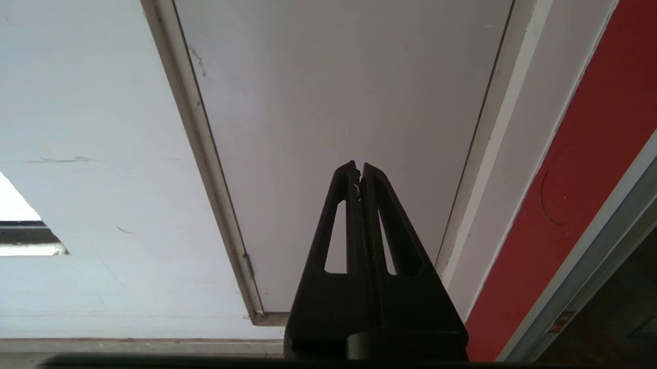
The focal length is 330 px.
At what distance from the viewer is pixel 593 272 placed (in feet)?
1.76

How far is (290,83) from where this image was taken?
570 mm

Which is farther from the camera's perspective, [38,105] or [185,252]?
[185,252]

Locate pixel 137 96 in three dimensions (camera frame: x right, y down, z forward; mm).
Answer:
(-319, -154, 560)

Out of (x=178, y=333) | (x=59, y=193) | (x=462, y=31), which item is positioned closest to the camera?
(x=462, y=31)

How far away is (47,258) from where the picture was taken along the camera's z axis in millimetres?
867

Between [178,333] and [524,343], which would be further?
[178,333]

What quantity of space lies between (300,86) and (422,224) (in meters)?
0.43

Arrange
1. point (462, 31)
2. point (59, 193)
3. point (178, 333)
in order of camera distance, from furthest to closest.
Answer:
point (178, 333) > point (59, 193) > point (462, 31)

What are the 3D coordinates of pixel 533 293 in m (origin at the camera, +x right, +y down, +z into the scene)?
(0.398, 0.207, 0.644)

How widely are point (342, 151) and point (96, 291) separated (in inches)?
33.19

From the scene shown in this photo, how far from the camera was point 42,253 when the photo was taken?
857 mm

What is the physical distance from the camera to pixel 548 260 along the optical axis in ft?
1.96

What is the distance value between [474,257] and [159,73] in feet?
2.48

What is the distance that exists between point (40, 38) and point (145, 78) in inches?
5.86

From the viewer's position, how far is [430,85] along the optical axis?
22.49 inches

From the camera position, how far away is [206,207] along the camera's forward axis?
2.383 feet

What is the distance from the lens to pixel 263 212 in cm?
77.1

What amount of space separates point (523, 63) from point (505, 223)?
343mm

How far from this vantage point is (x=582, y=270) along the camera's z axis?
53.6 centimetres

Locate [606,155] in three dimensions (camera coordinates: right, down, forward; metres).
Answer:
(0.392, -0.045, 0.466)

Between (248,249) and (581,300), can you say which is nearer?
(581,300)

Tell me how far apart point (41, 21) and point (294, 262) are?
680 millimetres
